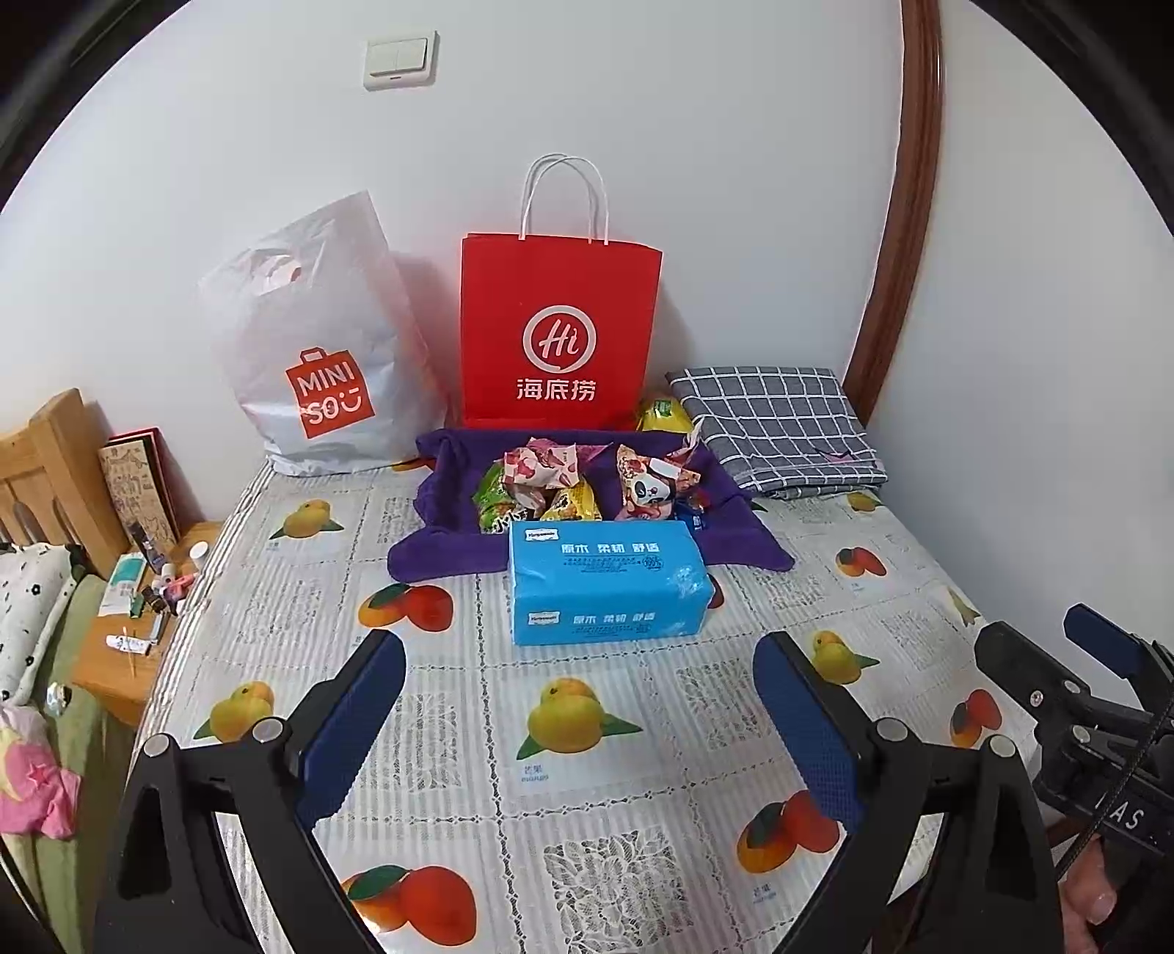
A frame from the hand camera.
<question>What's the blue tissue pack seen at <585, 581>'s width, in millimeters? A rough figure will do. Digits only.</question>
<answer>97</answer>
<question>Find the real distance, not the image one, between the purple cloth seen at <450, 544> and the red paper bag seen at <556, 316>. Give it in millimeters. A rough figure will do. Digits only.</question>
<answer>280</answer>
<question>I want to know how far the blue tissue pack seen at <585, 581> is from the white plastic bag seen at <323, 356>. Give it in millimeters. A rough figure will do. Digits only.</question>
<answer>361</answer>
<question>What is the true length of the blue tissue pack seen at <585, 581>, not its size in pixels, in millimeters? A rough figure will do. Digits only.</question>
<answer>151</answer>
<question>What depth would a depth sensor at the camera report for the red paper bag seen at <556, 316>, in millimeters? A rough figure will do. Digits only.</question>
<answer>477</answer>
